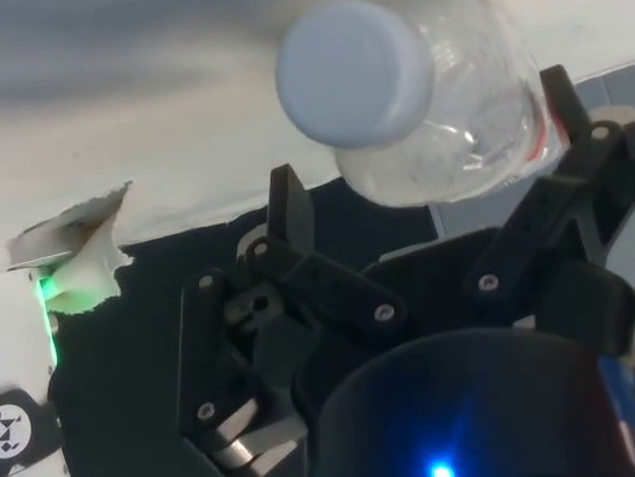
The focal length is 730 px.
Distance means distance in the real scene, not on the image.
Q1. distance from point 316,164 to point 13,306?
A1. approx. 10.9 in

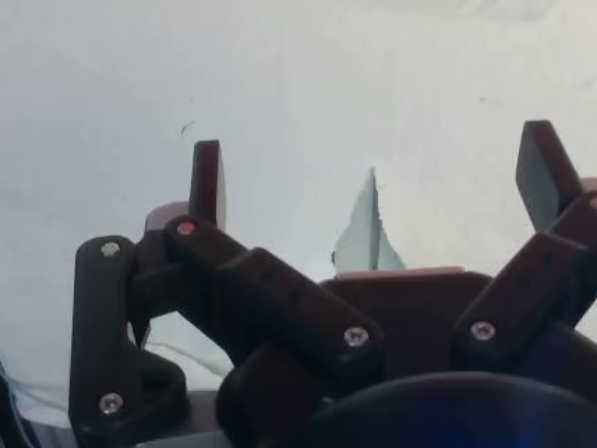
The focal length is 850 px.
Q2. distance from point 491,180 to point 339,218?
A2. approx. 5.1 in

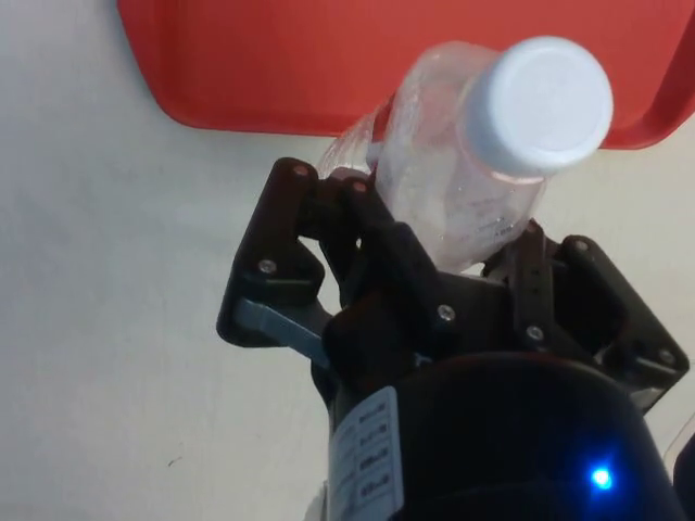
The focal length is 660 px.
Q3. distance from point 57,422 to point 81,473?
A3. approx. 2.8 in

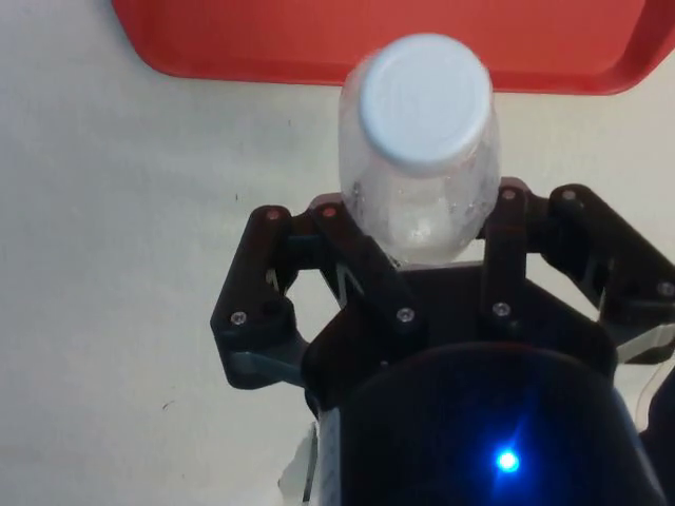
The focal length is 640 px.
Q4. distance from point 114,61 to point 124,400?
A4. approx. 13.0 in

